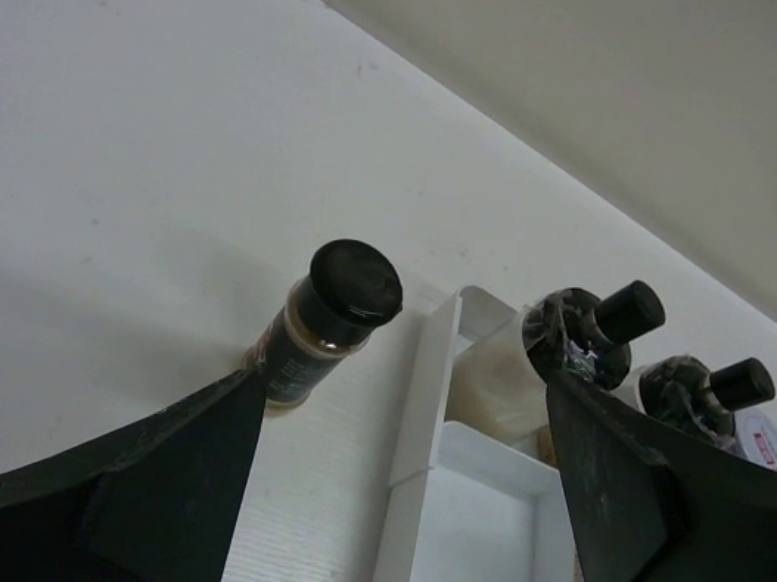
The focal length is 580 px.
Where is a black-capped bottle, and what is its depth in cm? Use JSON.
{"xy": [348, 296], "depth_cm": 22.5}
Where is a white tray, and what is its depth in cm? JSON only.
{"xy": [472, 579], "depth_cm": 31.0}
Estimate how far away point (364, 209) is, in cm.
41.4
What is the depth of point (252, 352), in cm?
28.4
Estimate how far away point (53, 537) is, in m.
0.07
